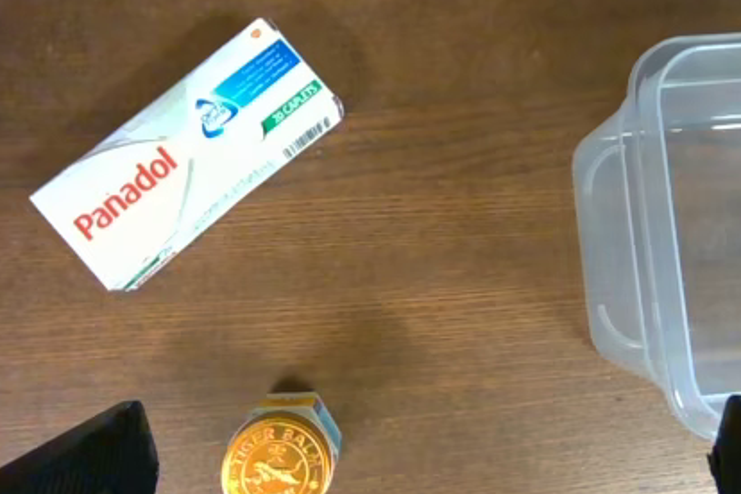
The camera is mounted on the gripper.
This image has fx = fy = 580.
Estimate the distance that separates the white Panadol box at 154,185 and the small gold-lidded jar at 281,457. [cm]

11.8 cm.

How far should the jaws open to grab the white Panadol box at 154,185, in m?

0.052 m.

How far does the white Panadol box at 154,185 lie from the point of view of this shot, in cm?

23.3 cm.

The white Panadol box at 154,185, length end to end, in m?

0.119 m.

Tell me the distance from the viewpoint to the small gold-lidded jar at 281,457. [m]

0.208 m.

